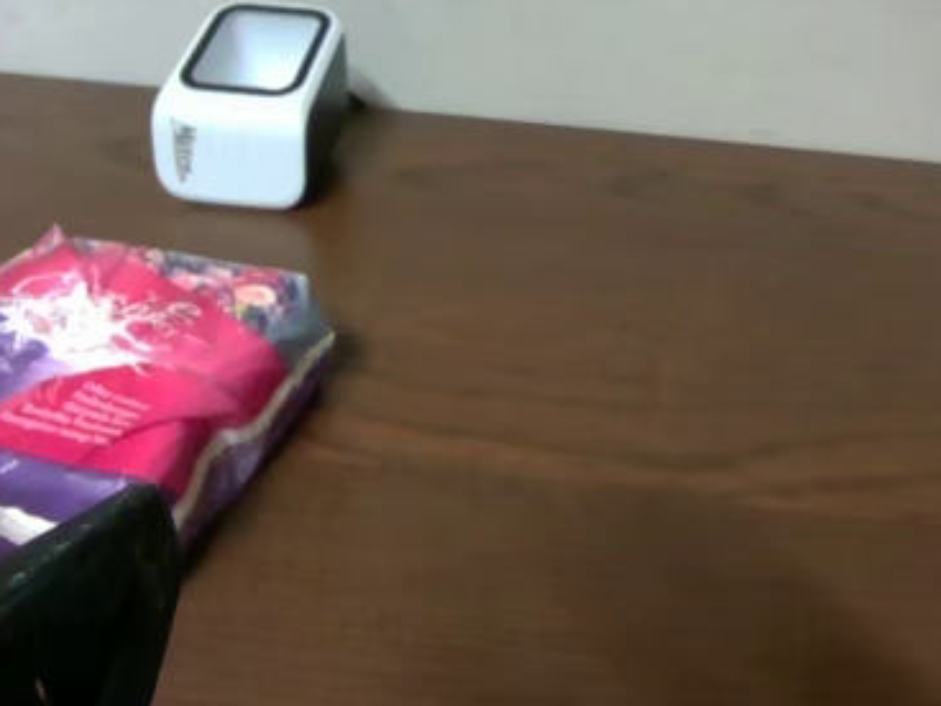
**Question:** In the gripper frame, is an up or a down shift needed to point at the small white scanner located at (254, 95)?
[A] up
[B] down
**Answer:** [B]

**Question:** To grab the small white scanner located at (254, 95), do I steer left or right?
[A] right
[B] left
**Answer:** [B]

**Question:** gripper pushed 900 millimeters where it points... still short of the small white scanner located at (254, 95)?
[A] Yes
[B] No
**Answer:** [B]

